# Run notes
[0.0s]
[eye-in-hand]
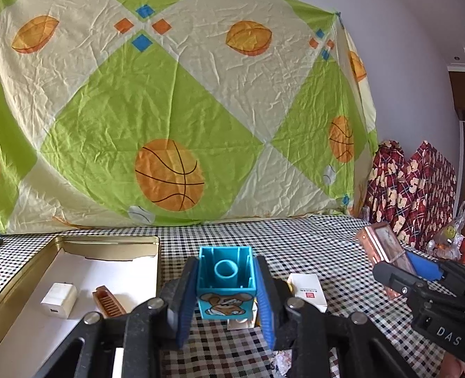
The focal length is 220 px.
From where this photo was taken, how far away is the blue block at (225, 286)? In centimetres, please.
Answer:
11.0 centimetres
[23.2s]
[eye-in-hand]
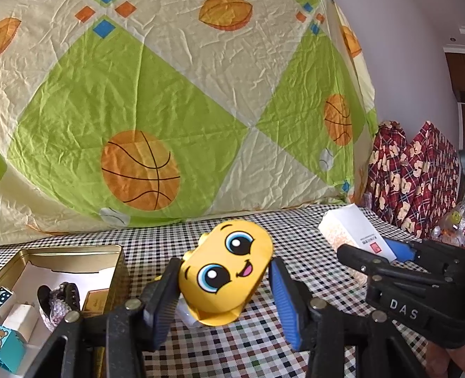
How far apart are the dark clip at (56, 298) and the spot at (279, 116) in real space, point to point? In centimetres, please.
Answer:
52.9 centimetres
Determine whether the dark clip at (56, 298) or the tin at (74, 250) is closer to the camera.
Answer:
The dark clip
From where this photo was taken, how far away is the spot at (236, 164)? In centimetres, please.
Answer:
46.2 centimetres
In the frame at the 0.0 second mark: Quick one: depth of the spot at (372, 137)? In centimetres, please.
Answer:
72.8 centimetres
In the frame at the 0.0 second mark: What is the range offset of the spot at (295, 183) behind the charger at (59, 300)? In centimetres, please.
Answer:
43.1 centimetres
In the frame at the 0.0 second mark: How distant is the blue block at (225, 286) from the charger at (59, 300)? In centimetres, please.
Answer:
21.3 centimetres
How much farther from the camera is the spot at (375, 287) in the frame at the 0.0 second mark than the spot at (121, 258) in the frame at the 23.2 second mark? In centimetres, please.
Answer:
3.7 centimetres
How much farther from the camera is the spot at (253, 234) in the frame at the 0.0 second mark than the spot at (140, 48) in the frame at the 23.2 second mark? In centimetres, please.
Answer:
16.5 centimetres
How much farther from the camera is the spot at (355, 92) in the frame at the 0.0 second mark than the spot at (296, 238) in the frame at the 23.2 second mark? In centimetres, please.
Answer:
25.7 centimetres
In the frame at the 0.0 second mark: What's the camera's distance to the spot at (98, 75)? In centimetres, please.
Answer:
34.2 centimetres
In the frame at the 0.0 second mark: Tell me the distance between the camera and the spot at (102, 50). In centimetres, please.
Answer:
33.1 centimetres
